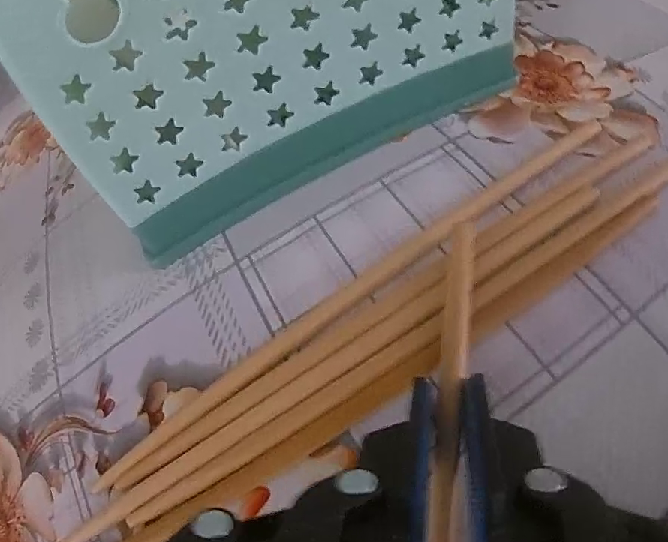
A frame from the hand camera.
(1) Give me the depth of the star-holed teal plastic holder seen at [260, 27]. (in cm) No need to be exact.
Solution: Maybe 13 centimeters.
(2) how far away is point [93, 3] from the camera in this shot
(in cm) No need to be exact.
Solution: About 10 centimeters from the camera.
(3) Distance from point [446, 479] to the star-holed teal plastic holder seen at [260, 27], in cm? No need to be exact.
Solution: It comes to 14 centimeters.
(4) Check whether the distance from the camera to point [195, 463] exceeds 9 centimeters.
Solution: Yep
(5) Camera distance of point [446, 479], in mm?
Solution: The depth is 103 millimeters.
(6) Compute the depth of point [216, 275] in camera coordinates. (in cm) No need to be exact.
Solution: Point [216, 275] sits about 17 centimeters away.
